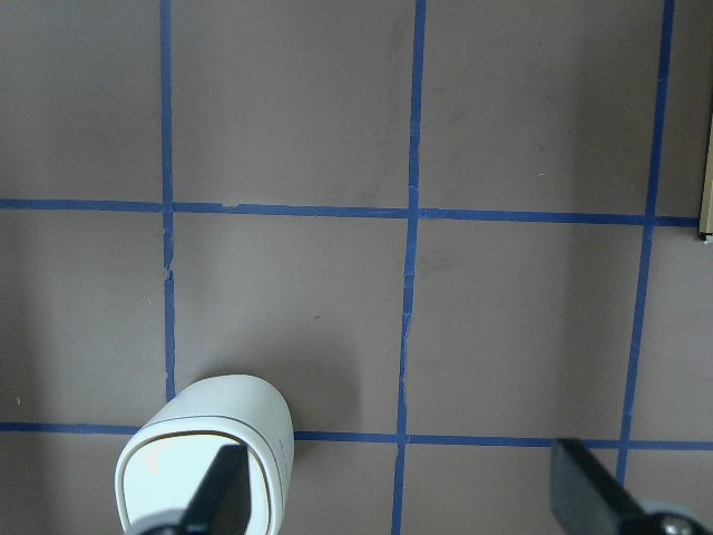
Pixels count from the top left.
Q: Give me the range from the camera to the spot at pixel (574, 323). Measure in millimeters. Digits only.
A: 530
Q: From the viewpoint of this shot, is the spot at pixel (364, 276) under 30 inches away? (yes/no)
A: yes
